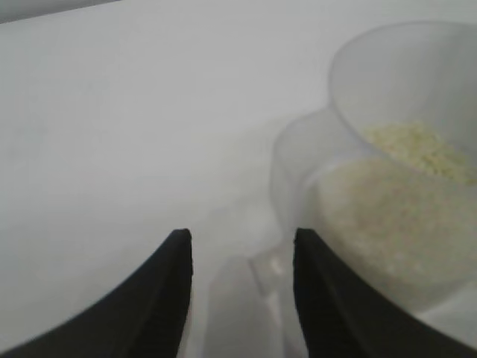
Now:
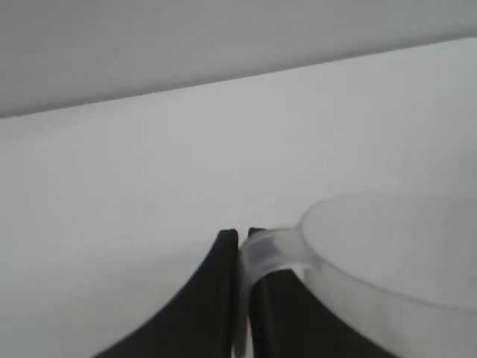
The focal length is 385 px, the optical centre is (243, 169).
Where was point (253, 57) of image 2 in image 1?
out of view
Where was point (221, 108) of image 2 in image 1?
[131, 30]
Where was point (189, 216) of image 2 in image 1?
[87, 139]
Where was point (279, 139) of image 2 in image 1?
[193, 58]
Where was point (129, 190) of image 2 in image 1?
[19, 117]
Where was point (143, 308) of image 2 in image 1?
[27, 232]
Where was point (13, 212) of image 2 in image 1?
out of view
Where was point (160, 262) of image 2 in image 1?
[50, 186]
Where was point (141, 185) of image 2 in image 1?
[35, 111]
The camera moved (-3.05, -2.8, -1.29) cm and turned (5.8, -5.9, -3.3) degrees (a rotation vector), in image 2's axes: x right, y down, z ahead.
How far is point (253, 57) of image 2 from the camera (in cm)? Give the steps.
Same point in image 1: out of view, so can't triangulate
Estimated depth ~ 38.3 cm
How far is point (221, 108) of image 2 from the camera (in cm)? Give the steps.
Same point in image 1: (131, 30)
Lens distortion: small
With the camera's turn undone = (131, 30) rotated by (-5.8, 5.9, 3.3) degrees = (182, 71)
Parallax in x = 182 - 221 = -39 px
Pixels from centre = 182 - 243 = -61 px
Depth = (focal length * move right - pixels from centre * move ahead) / parallax = (385 * (-3.05) - (-61) * (-1.29)) / (-39) = (-1174.25 - 78.69) / (-39) = -1252.94 / (-39) = 32.1 cm
